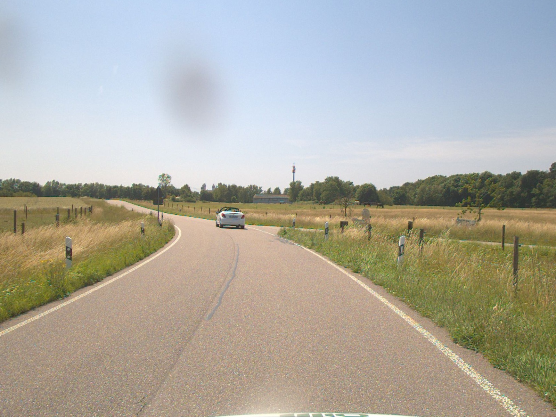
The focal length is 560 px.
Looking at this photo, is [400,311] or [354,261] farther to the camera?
[354,261]

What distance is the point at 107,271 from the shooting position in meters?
13.7

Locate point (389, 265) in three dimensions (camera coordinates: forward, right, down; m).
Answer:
(13.92, 2.78, 1.35)

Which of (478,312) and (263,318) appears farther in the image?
(263,318)

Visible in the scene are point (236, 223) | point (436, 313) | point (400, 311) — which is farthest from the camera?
point (236, 223)

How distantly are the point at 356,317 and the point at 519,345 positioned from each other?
3.27m

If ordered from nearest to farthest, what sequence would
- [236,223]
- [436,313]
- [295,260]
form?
[436,313], [295,260], [236,223]

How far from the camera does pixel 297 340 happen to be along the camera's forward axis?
6885 mm

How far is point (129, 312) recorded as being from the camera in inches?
362

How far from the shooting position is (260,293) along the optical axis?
10.8 metres

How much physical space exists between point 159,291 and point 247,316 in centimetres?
349

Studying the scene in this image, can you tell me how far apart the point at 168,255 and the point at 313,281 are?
9.28m

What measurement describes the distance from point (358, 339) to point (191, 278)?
7.16 meters

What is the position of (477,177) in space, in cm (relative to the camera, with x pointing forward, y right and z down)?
(3786, 1359, -198)

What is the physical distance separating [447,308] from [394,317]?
839mm

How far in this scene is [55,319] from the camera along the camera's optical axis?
8.93m

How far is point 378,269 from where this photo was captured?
1349cm

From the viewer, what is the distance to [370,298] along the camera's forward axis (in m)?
10.2

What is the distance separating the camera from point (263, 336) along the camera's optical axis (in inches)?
283

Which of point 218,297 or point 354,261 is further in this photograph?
point 354,261

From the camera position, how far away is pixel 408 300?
9.48 m

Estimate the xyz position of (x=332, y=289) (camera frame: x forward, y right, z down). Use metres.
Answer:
(11.43, 1.12, 1.59)

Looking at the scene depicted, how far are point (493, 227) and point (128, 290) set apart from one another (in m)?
29.6
